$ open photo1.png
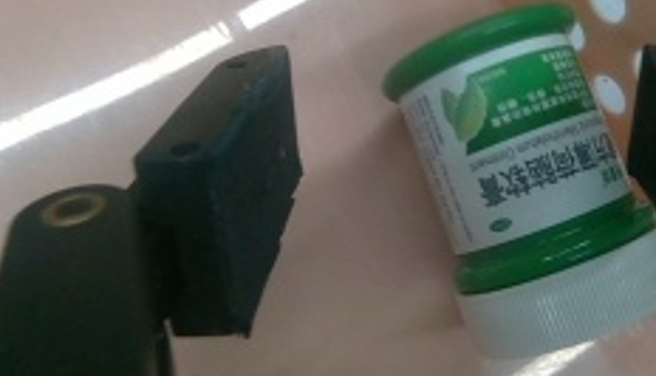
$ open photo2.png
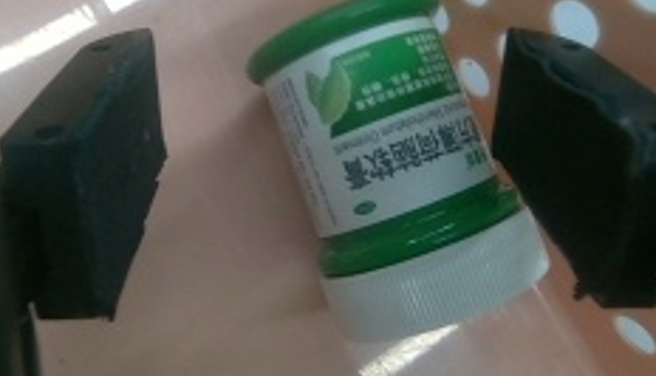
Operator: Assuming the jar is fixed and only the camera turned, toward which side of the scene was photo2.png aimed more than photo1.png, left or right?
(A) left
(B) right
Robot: B
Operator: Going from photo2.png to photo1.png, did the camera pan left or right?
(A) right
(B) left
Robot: B
